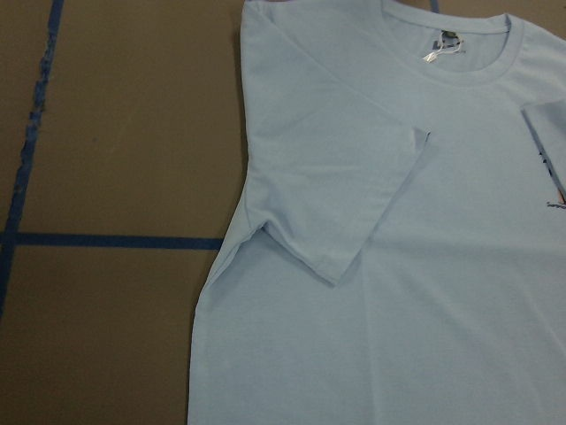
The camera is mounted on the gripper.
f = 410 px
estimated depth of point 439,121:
0.336 meters
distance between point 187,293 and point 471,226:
0.221 meters
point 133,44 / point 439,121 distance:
0.246 meters
